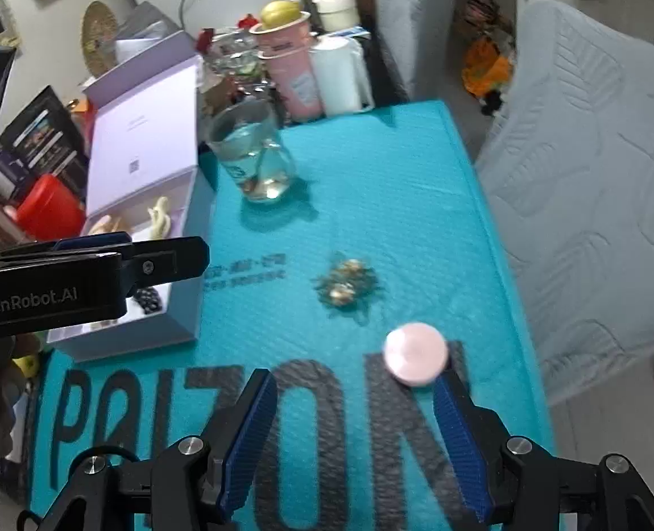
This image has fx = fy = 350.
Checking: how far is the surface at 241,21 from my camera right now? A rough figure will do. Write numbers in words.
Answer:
seventy-eight centimetres
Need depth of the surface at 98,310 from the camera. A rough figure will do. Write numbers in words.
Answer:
nine centimetres
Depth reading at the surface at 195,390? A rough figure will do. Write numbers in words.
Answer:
thirty-one centimetres
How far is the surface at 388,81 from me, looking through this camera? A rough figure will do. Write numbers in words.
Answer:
sixty centimetres
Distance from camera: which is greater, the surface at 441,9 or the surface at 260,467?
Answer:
the surface at 441,9
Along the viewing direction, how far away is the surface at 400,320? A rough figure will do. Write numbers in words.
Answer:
thirty centimetres
